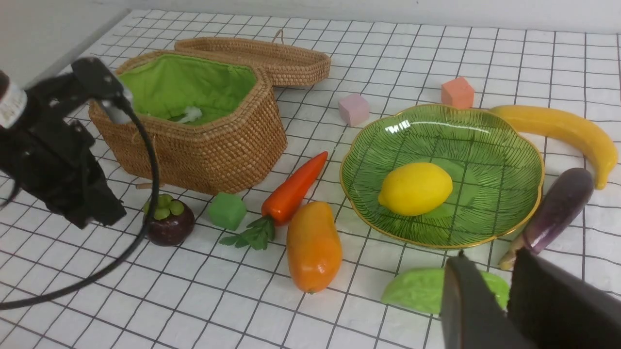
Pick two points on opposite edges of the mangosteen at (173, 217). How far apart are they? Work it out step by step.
Real size: about 6.2 cm
Endpoints: (163, 245), (180, 201)
Size in the image = sqrt((180 - 163)^2 + (245 - 201)^2) = 47 px
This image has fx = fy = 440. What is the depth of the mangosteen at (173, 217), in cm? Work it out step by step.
Depth = focal length * real size / size in the image = 440 * 6.2 / 47 = 58.0 cm
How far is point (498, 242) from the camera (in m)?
0.523
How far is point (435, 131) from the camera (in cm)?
65.0
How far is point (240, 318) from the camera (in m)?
0.508
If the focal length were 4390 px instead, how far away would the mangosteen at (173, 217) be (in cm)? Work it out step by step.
Depth = focal length * real size / size in the image = 4390 * 6.2 / 47 = 579.1 cm
